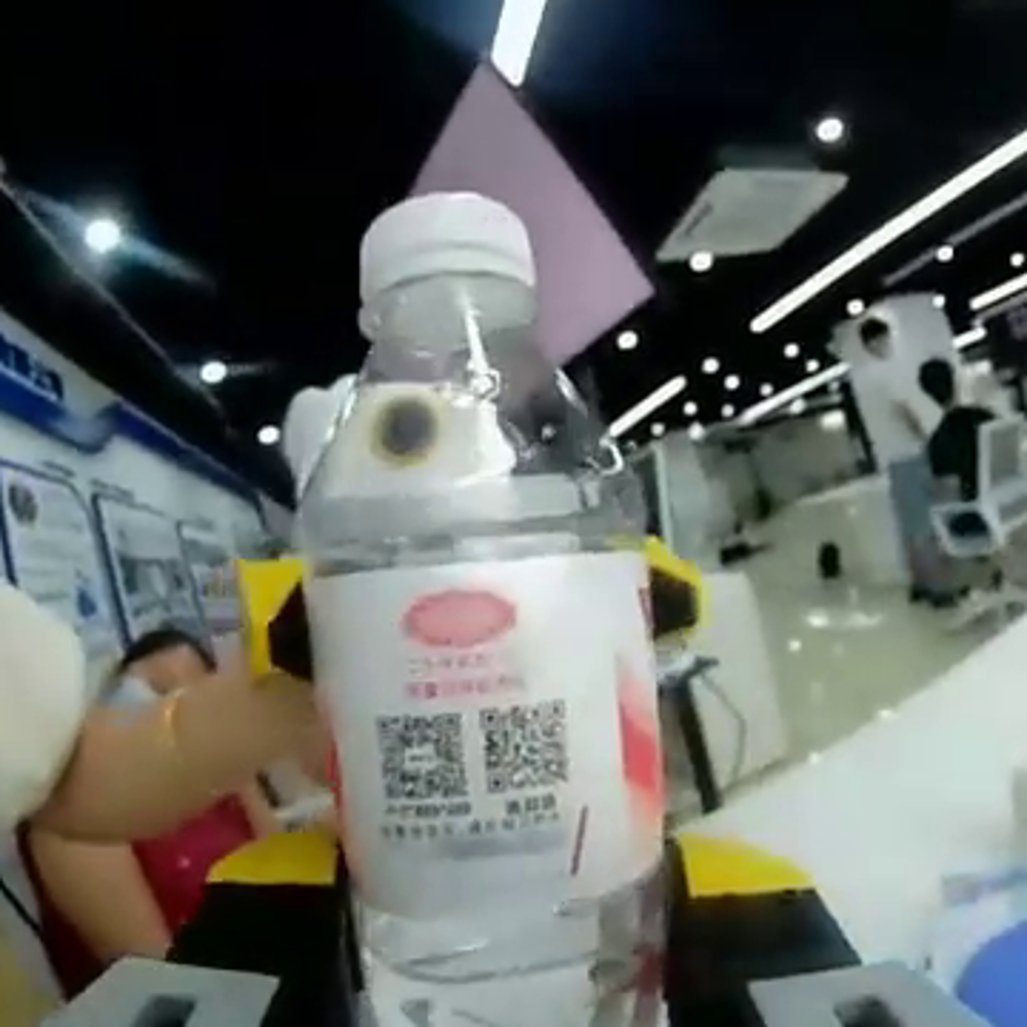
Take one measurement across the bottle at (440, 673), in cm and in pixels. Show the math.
True size ≈ 5.0 cm
Edges: (319, 689), (650, 646)
Apparent size = sqrt((650 - 319)^2 + (689 - 646)^2) = 334 px
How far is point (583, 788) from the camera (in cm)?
8.0
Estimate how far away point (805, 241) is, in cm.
366.0
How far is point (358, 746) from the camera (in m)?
0.08
